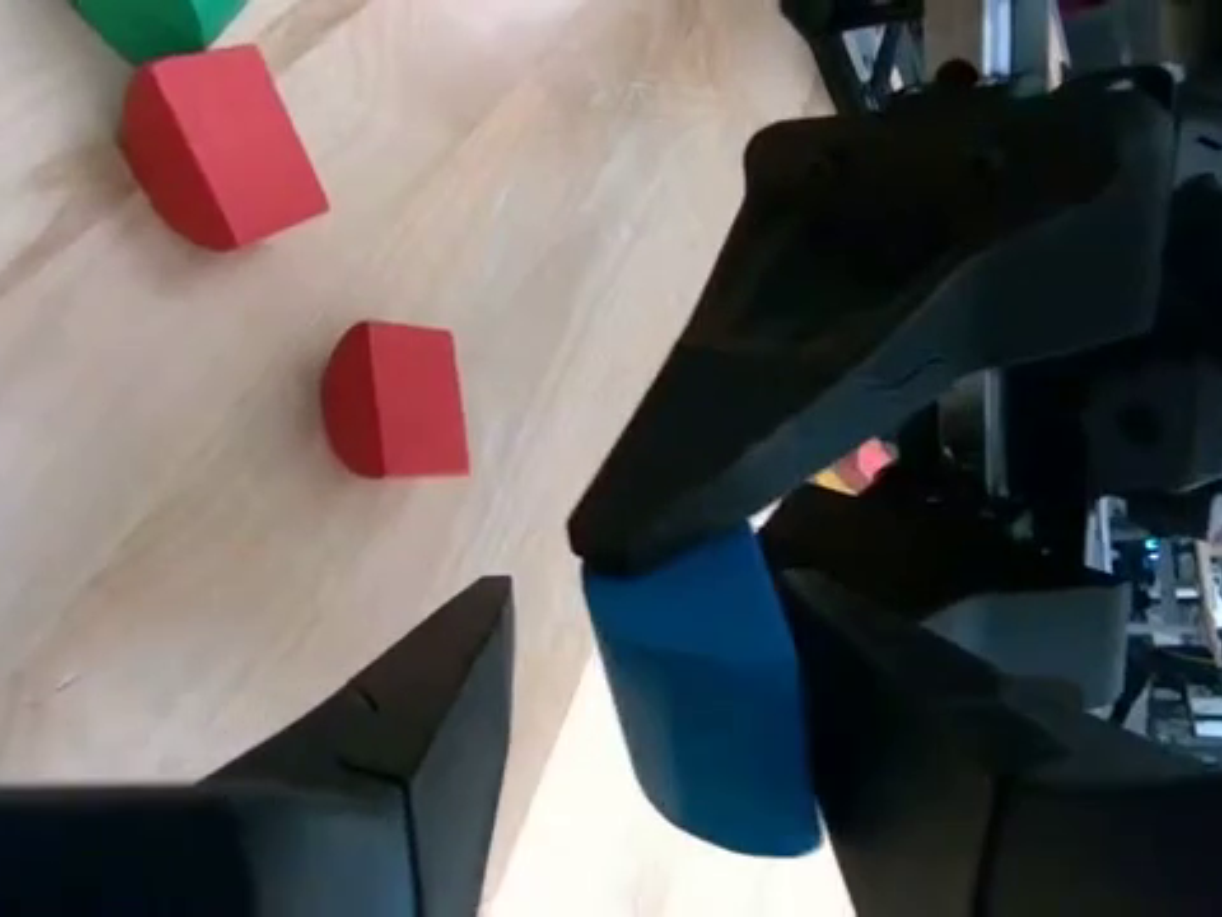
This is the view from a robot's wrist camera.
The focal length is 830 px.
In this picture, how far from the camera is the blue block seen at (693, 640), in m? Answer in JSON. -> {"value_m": 0.087}
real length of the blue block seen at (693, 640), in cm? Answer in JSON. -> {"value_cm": 3.3}
